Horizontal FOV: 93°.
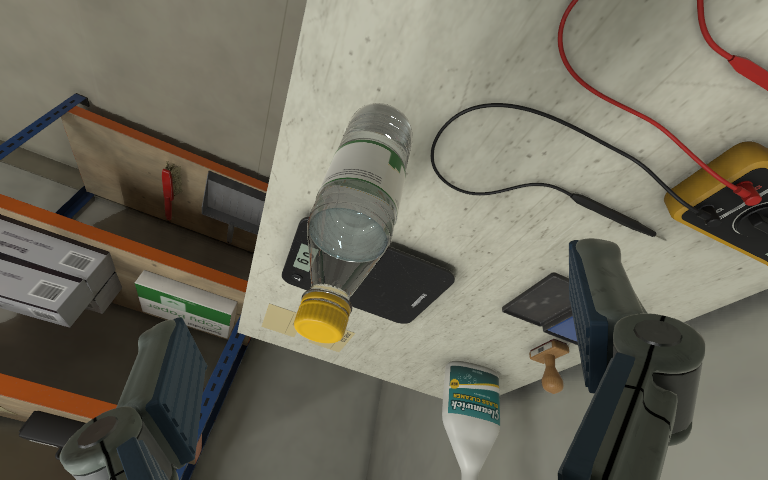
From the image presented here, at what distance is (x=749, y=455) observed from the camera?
406 mm

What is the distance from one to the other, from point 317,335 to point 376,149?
0.148 metres

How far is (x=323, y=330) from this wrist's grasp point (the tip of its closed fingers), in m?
0.103

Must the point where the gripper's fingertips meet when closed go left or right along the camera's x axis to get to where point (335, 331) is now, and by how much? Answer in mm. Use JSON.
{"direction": "left", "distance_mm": 26}

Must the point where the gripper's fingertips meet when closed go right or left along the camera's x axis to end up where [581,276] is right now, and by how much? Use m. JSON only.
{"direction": "right", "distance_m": 0.055}

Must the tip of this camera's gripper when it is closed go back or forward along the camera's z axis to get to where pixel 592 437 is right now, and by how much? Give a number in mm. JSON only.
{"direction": "back", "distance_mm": 66}

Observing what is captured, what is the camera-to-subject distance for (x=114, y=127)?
1318 millimetres

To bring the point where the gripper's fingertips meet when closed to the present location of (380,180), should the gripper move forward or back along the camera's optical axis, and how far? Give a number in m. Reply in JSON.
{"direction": "forward", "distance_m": 0.145}

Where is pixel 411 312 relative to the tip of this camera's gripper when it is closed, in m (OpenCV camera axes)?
(0.046, 0.090, 0.449)

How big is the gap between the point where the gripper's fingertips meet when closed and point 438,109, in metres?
0.256

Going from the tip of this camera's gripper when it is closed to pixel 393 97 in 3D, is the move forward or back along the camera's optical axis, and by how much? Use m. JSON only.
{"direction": "forward", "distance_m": 0.206}

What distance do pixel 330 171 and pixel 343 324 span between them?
122 millimetres

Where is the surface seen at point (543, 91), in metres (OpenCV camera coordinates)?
(0.132, -0.123, 0.305)

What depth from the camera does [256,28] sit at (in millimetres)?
1056

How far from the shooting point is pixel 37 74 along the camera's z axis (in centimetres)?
130.7

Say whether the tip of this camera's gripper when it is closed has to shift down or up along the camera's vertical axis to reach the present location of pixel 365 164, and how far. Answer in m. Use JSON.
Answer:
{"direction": "up", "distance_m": 0.079}

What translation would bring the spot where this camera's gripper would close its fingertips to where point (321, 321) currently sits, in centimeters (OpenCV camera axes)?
(-3.3, 2.4, 8.5)

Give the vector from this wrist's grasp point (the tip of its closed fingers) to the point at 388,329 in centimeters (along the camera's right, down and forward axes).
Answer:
(1.1, 14.0, 54.3)

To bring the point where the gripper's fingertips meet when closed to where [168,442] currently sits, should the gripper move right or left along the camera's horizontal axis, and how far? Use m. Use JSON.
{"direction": "left", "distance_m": 0.052}

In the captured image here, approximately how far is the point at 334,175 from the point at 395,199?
0.049 m
